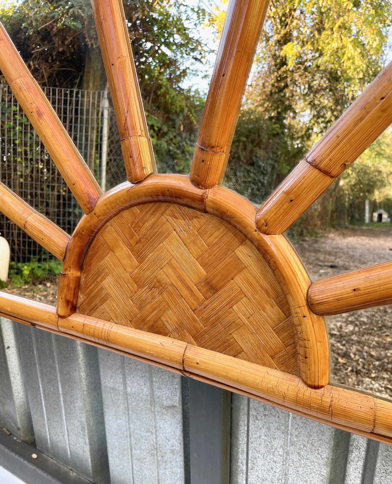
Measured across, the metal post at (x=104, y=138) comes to 5 cm.
